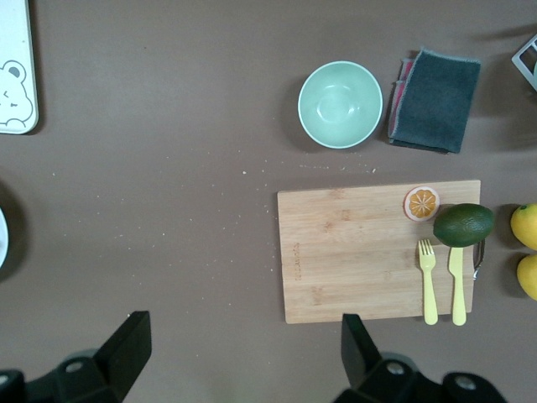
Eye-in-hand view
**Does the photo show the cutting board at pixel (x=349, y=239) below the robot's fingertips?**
No.

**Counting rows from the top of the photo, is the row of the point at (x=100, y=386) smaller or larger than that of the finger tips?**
Larger.

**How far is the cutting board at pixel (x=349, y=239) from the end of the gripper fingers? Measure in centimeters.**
40 cm.

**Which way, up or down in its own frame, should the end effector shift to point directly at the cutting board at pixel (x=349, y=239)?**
Down.

